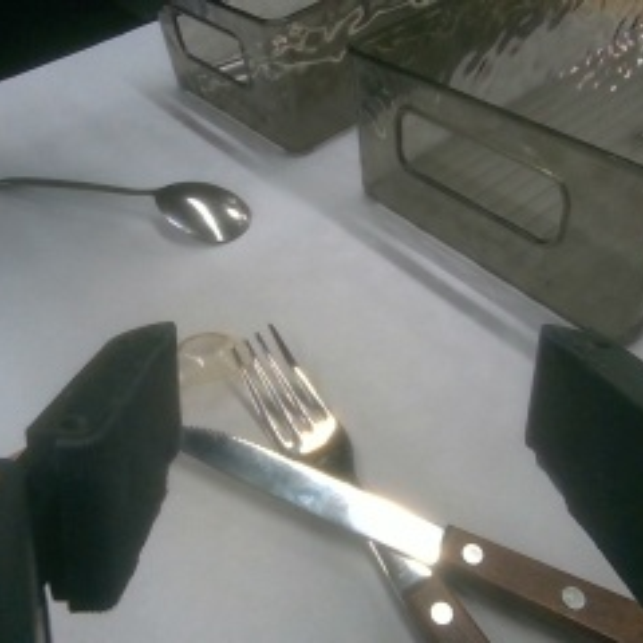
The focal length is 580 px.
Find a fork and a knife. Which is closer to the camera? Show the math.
Fork: pixel (304, 430), depth ≈ 21.3 cm
Knife: pixel (462, 555), depth ≈ 16.5 cm
Depths: 16.5 < 21.3
Closer to the camera: knife
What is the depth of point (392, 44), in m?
0.264
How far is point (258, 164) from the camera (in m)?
0.338
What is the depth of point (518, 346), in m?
0.226
